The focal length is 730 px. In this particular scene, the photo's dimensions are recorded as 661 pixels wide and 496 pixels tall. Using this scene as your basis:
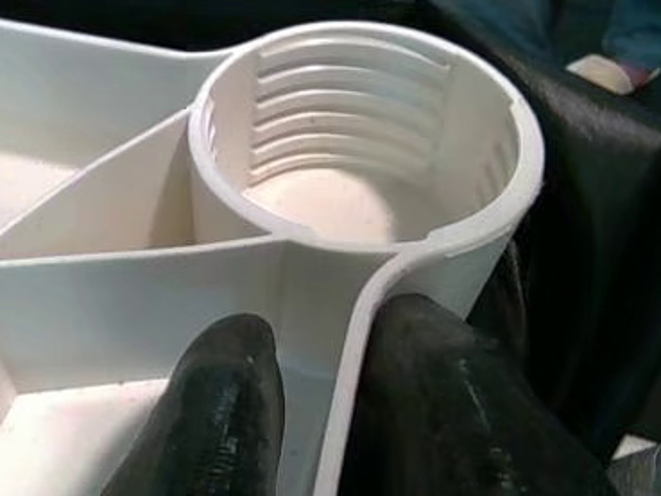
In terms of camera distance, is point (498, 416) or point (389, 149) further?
point (389, 149)

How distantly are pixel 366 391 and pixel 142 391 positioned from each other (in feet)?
0.18

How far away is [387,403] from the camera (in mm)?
79

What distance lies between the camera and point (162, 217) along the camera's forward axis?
0.13 m

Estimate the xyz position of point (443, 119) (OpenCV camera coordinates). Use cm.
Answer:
(2.0, -2.3, 13.4)

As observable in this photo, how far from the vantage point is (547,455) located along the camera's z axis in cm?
6.6

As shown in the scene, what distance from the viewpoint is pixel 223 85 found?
12.4 cm

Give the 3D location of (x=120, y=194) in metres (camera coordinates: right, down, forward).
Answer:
(-0.037, -0.009, 0.126)

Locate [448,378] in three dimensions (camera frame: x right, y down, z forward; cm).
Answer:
(1.2, 1.3, 7.4)

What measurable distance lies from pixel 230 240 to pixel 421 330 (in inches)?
1.35

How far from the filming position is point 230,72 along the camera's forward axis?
0.12 meters

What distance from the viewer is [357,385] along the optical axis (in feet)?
0.28

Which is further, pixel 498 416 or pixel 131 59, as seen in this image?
pixel 131 59

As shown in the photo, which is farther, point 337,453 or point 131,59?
point 131,59

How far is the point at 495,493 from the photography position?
0.06 metres

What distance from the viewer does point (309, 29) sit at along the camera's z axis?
0.13 meters

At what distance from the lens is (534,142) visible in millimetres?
122

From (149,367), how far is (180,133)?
4.1 cm

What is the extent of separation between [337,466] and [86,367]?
61 millimetres

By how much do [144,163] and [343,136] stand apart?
0.127 ft

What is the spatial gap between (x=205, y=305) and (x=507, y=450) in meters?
0.06
